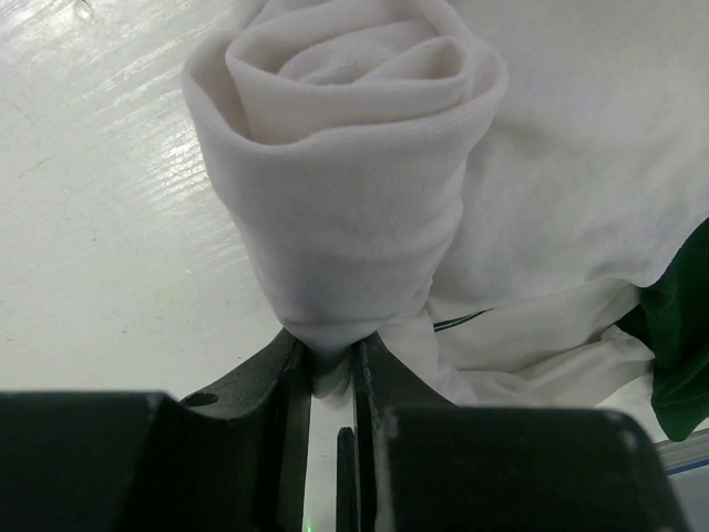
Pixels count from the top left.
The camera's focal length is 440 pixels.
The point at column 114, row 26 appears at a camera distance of 9.4 cm.
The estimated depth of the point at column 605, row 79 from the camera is 11.2 cm.
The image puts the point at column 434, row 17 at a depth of 9.8 cm.
